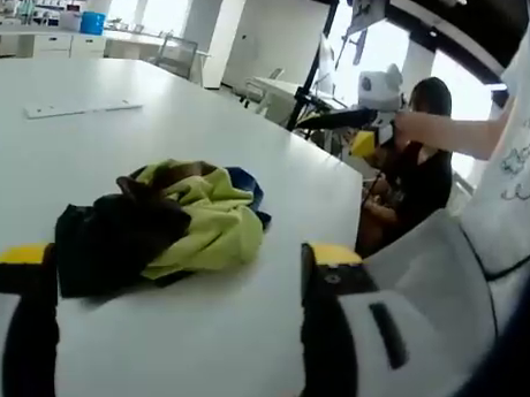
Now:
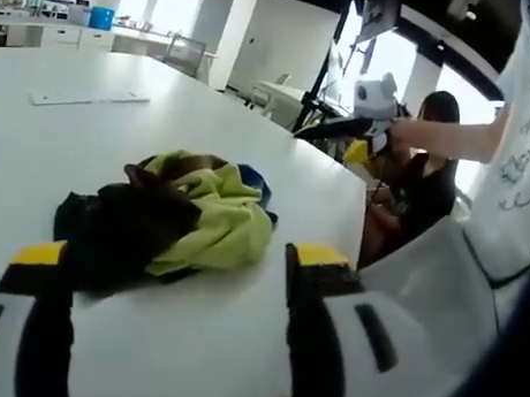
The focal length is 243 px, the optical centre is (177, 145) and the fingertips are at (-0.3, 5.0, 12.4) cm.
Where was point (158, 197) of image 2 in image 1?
[150, 206]
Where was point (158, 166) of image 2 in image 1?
[149, 176]
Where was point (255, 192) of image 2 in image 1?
[246, 195]
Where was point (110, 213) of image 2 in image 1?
[104, 224]
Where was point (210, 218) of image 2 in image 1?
[200, 223]
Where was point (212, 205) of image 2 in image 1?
[202, 211]
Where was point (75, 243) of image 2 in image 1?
[73, 252]
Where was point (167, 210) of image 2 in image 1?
[159, 218]
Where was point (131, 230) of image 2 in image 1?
[126, 239]
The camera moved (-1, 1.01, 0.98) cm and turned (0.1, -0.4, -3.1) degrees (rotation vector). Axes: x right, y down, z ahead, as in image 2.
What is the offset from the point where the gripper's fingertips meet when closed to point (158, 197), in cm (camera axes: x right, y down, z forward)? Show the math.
Match in image 1: (150, 206)
Lens distortion: small
Corrected for the turn = (150, 206) rotated by (-0.1, 0.4, 3.1) degrees = (148, 205)
Shift in x = 148 - 158 = -10 px
Pixels from centre = 148 - 177 = -29 px
Depth = (focal length · move right - pixels from centre · move ahead) / shift = (243 · (-1) - (-29) · 0.98) / (-10) = (-243 - (-28.42)) / (-10) = -214.58 / (-10) = 21.5 cm
Right of the camera = (x - centre x) · depth / focal length = (158 - 177) · 21.5 / 243 = -1.7 cm
Down from the camera = (y - centre y) · depth / focal length = (197 - 145) · 21.5 / 243 = 4.6 cm
From the fingertips = (right, down, depth) - fingertips = (-1.7, 4.6, 21.5) - (-0.3, 5.0, 12.4) = (-1.4, -0.4, 9.1) cm
Between the fingers? no
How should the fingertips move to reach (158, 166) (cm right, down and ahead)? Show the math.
Match in image 1: (149, 176)
Lens distortion: small
Corrected for the turn = (149, 176) rotated by (-0.1, 0.4, 3.1) degrees = (149, 175)
Shift in x = 149 - 158 = -9 px, too small to triangulate
Estimated depth ≈ 24.3 cm
Right of the camera = (x - centre x) · depth / focal length = (158 - 177) · 24.3 / 243 = -1.9 cm
Down from the camera = (y - centre y) · depth / focal length = (166 - 145) · 24.3 / 243 = 2.1 cm
From the fingertips = (right, down, depth) - fingertips = (-1.9, 2.1, 24.3) - (-0.3, 5.0, 12.4) = (-1.6, -2.9, 11.9) cm
Between the fingers? no
